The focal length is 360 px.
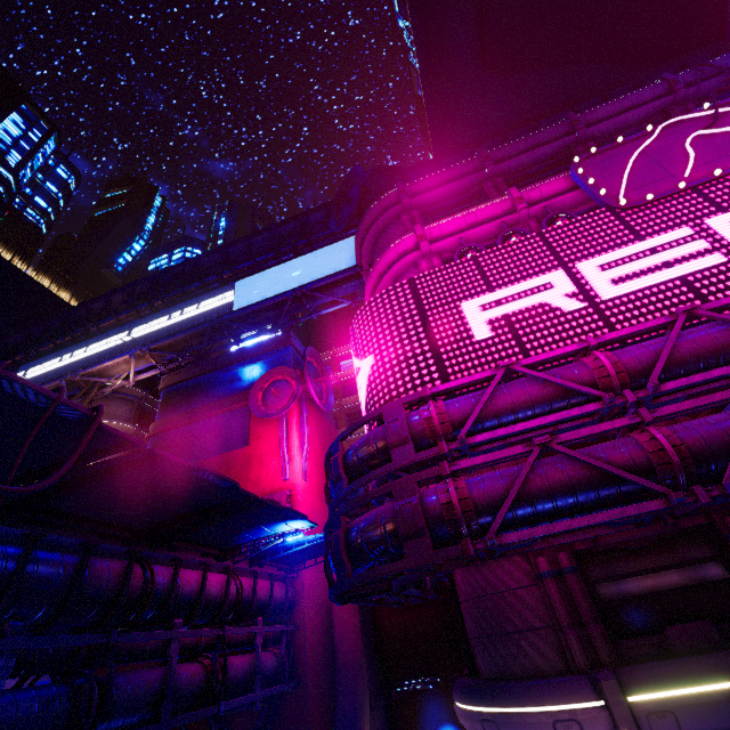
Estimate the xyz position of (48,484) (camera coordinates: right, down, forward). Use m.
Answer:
(-4.71, 1.77, 5.43)

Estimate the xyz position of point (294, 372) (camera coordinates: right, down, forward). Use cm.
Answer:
(-504, 53, 2620)

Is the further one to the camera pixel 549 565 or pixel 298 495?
pixel 298 495

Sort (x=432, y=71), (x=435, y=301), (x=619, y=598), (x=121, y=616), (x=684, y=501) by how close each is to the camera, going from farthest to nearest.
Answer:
1. (x=432, y=71)
2. (x=435, y=301)
3. (x=121, y=616)
4. (x=619, y=598)
5. (x=684, y=501)

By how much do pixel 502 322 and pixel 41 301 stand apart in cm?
9291

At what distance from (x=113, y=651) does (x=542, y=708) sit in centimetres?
1117

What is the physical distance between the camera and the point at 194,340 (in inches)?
1341

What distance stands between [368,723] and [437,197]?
90.0 feet

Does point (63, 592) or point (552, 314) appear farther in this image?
point (552, 314)

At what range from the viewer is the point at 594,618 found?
9.81m

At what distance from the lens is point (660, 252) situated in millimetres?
13234

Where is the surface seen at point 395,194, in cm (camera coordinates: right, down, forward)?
(183, -1034, 2214)

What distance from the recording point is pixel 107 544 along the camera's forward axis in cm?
1054

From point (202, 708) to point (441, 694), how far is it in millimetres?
13744

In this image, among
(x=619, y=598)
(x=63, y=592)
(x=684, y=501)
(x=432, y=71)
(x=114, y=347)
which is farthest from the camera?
(x=432, y=71)

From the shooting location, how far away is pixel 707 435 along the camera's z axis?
841 cm

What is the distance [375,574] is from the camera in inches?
374

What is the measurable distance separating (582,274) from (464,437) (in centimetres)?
857

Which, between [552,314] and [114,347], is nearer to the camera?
[552,314]

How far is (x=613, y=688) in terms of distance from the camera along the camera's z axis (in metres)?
8.32

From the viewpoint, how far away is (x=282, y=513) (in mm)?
12430

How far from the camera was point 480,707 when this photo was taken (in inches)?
392

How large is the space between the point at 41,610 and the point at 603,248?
20.9 metres
